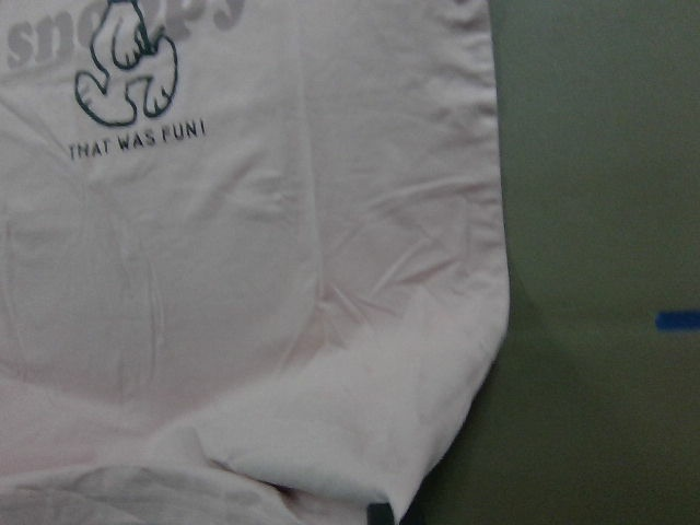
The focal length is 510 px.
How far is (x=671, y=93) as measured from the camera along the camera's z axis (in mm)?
270

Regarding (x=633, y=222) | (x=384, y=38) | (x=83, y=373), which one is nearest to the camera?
(x=633, y=222)

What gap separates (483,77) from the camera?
29.5 cm

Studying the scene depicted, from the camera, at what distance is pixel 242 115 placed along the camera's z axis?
1.092 feet

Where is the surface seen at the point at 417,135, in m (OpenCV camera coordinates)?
(0.040, -0.076, 0.305)

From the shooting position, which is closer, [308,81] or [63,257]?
[308,81]

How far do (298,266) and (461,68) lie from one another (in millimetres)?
157

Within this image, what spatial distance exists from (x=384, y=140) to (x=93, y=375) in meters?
0.27

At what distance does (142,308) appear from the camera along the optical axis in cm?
35.4

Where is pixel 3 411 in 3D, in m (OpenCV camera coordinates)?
(-0.253, 0.110, 0.366)

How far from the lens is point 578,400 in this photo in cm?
28.5

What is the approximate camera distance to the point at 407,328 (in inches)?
12.17

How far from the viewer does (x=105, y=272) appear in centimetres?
36.2

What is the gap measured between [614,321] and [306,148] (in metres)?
0.21

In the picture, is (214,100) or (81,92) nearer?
(214,100)

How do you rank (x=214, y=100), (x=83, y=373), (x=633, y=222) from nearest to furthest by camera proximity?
(x=633, y=222), (x=214, y=100), (x=83, y=373)

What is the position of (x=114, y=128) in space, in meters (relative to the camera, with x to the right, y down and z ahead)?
(-0.169, -0.095, 0.361)

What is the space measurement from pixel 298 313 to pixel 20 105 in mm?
267

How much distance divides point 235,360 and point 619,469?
0.24 m

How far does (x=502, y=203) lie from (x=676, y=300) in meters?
0.10

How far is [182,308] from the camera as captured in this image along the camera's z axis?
0.34 meters

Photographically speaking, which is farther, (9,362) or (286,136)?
(9,362)

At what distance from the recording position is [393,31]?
308mm
